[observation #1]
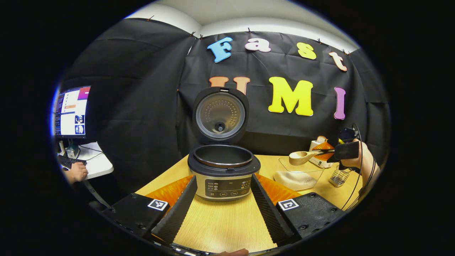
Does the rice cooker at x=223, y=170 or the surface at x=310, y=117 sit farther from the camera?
The surface at x=310, y=117.

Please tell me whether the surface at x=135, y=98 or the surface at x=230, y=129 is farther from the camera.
The surface at x=135, y=98.

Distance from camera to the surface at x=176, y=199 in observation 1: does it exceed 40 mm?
Yep.

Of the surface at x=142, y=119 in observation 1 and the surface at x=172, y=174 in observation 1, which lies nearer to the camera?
The surface at x=172, y=174 in observation 1.

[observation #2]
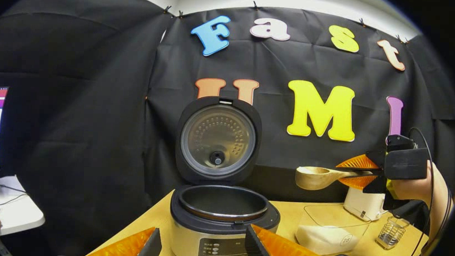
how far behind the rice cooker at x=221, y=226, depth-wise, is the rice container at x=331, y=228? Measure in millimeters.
78 mm.

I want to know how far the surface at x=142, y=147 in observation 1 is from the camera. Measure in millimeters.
619 mm.

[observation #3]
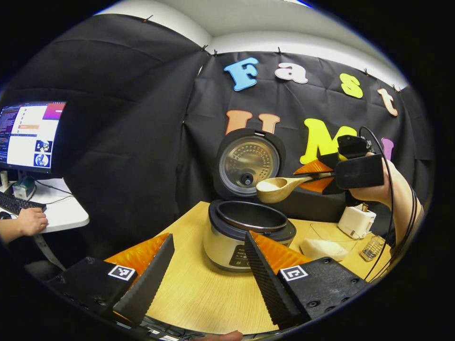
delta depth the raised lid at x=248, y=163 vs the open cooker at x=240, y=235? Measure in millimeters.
194 mm.

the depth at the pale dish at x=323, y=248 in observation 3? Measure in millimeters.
307 mm.

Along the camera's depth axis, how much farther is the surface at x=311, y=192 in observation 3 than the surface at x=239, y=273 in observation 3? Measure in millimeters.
410 mm.

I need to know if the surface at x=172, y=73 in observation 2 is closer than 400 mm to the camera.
Nope.

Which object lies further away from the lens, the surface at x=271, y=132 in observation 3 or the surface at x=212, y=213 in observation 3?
The surface at x=271, y=132 in observation 3.

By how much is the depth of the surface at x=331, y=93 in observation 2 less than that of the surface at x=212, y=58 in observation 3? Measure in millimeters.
184 mm.

